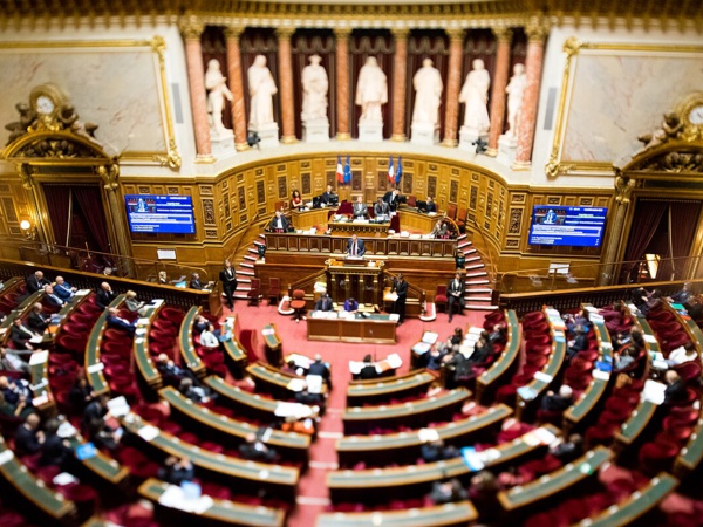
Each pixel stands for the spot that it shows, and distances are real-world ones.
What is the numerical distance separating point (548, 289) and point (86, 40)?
15.1 m

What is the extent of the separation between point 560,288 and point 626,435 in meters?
7.86

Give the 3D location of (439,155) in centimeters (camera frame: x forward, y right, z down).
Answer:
(1942, 317, -388)

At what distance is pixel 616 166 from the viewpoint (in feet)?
49.5

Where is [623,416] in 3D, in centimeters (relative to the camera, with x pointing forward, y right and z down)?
(991, 502, 282)

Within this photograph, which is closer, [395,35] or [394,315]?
[394,315]

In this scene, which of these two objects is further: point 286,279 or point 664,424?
point 286,279

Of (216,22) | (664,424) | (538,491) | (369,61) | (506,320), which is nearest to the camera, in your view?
(538,491)

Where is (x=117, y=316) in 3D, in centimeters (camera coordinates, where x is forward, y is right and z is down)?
(1361, -577, 132)

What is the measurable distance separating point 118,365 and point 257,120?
35.7ft

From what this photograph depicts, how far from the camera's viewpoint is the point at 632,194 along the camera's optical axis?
15.4 meters

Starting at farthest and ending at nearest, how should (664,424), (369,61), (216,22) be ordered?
(369,61), (216,22), (664,424)

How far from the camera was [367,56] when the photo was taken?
2023cm

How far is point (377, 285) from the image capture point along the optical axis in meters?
15.9

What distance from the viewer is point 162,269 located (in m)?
17.7

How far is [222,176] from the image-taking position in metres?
17.3

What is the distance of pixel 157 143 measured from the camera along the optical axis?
53.3ft

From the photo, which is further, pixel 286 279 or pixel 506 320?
pixel 286 279

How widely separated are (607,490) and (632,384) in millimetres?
2857

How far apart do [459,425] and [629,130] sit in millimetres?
10050

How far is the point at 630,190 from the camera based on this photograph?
15.3 m

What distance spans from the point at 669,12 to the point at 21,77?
17684 mm

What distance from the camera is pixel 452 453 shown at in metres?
9.14
